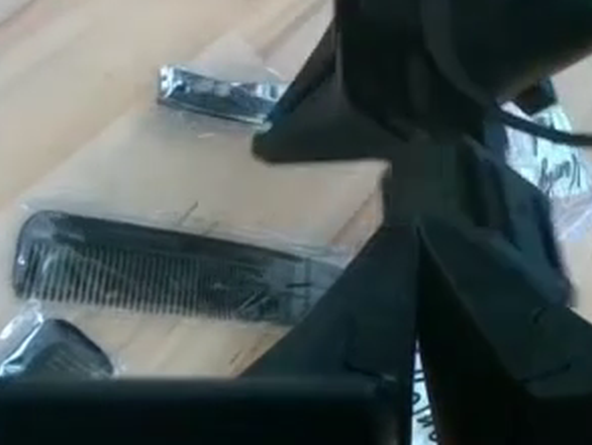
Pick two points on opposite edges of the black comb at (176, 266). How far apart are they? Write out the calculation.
Actual size ≈ 2.8 cm
Endpoints: (170, 312), (182, 234)
Apparent size = sqrt((182 - 170)^2 + (312 - 234)^2) = 79 px
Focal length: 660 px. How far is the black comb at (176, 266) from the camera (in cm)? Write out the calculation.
Depth = focal length * actual size / apparent size = 660 * 2.8 / 79 = 23.4 cm
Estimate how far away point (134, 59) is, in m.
0.264
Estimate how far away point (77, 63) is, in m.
0.250
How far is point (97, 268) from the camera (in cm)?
22.6
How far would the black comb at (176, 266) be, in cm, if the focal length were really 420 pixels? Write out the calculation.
Depth = focal length * actual size / apparent size = 420 * 2.8 / 79 = 14.9 cm
